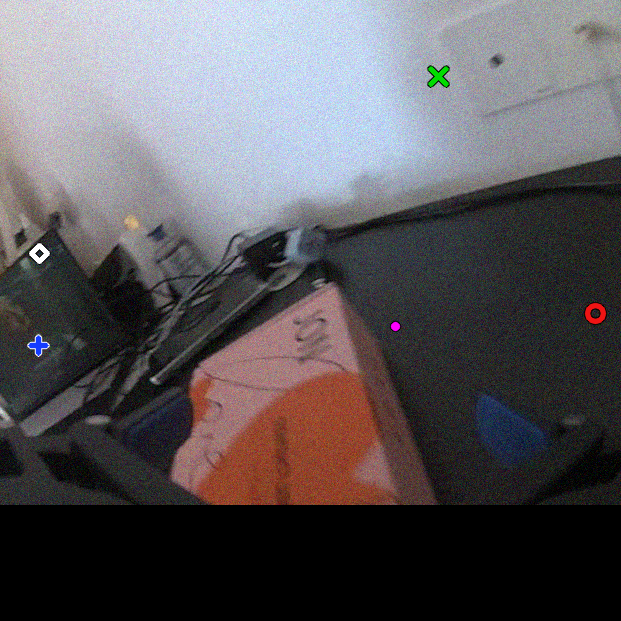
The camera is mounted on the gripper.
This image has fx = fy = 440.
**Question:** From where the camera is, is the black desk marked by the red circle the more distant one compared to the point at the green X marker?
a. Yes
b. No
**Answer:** b

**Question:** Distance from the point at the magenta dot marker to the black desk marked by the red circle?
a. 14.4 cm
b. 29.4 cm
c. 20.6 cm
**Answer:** a

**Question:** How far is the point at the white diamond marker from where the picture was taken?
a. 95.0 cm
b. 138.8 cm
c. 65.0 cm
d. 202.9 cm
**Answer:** c

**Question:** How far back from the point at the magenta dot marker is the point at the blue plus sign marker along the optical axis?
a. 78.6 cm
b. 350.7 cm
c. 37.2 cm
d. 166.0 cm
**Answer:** c

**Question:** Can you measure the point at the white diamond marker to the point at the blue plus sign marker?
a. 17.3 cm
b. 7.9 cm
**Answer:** a

